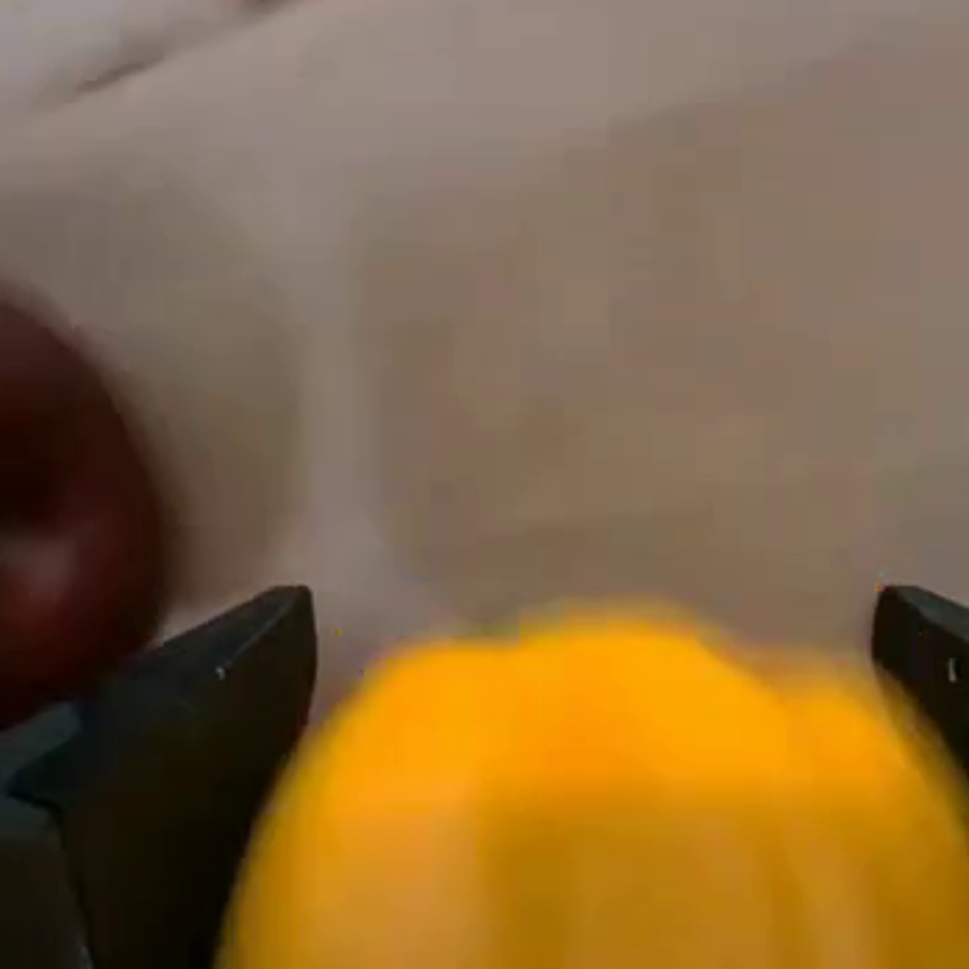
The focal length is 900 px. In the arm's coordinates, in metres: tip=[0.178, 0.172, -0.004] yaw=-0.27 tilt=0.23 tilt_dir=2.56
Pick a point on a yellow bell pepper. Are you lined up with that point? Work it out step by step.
Yellow bell pepper: at (603, 806)
Going straight down, the gripper lands at: (608, 633)
Error right in the picture ≈ 0.005 m
Error up in the picture ≈ 0.004 m
Picture right, in the arm's axes = (cos(yaw), sin(yaw)) = (cos(-0.27), sin(-0.27)) = (0.964, -0.267)
Picture up, in the arm's axes = (-sin(yaw), cos(yaw)) = (0.267, 0.964)
Move = error right · picture right + error up · picture up = 0.005 · (0.964, -0.267) + 0.004 · (0.267, 0.964) = (0.006, 0.003) m
Target = tip + move = (0.178, 0.172) + (0.006, 0.003) = (0.184, 0.175) m
Length of the move = √(0.006² + 0.003²) = 0.007 m
Lined up (within 0.02 m)? 0.007 < 0.02, so yes
